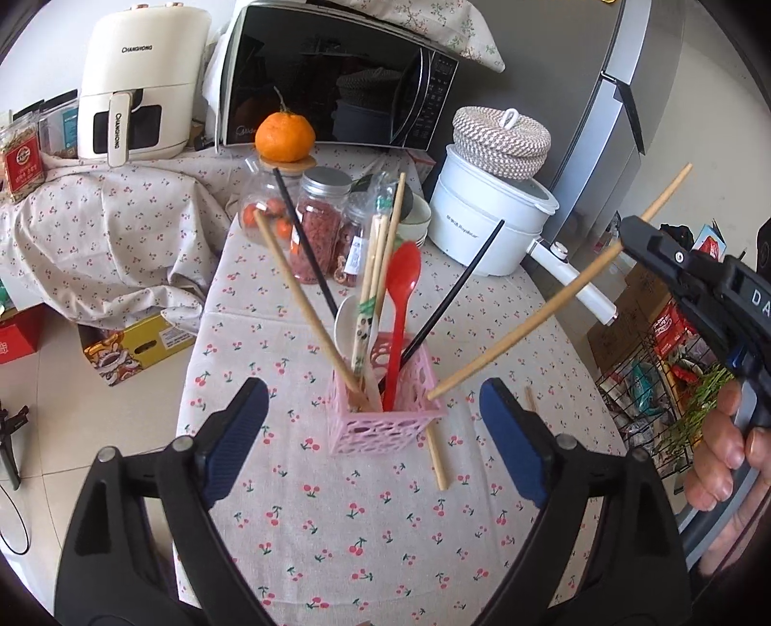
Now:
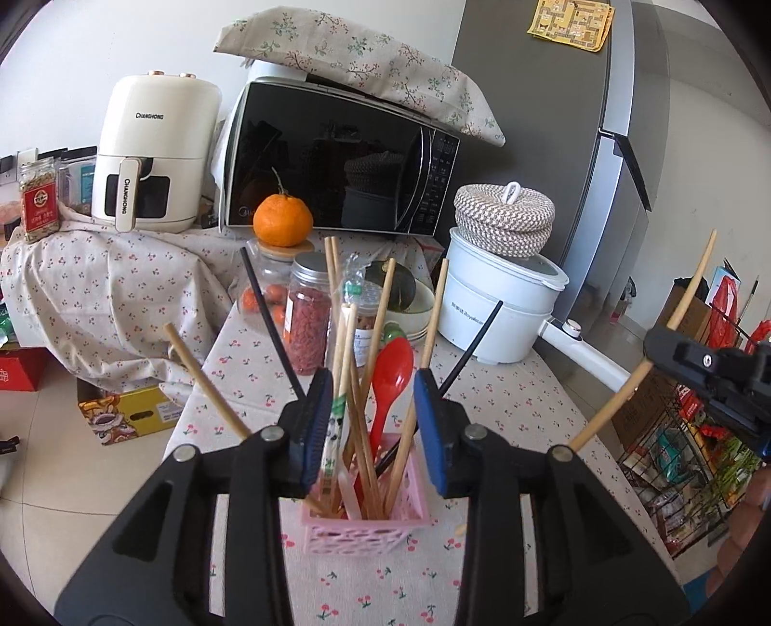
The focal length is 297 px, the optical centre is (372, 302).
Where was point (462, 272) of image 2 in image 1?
[458, 188]
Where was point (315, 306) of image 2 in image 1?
[324, 217]
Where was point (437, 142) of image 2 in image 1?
[435, 63]
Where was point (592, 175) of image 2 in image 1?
[589, 113]
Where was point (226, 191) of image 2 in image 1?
[222, 111]
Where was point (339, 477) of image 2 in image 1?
[366, 375]
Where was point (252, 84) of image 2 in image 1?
[249, 7]
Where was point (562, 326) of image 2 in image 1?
[550, 247]
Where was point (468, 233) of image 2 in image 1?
[466, 152]
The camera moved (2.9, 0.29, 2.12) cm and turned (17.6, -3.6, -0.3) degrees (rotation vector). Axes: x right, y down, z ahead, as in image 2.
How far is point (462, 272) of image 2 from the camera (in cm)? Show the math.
Same point in image 1: (458, 188)
Lens distortion: too large to triangulate
Estimated depth ≈ 45.3 cm
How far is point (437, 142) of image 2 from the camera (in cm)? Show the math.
Same point in image 1: (435, 63)
Lens distortion: too large to triangulate
Estimated depth ≈ 53.5 cm
